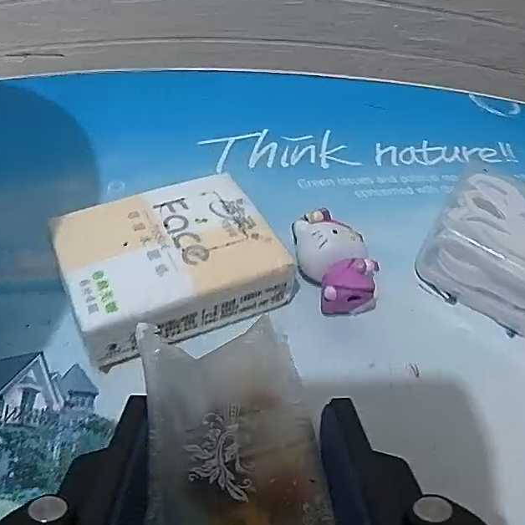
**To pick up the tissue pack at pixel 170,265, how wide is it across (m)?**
0.061 metres

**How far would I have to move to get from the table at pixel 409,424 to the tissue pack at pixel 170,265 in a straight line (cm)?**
7.9 centimetres

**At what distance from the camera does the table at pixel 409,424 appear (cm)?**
13.4 centimetres

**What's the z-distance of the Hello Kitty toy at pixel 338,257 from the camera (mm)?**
152 millimetres

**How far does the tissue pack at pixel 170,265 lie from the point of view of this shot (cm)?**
13.7 centimetres

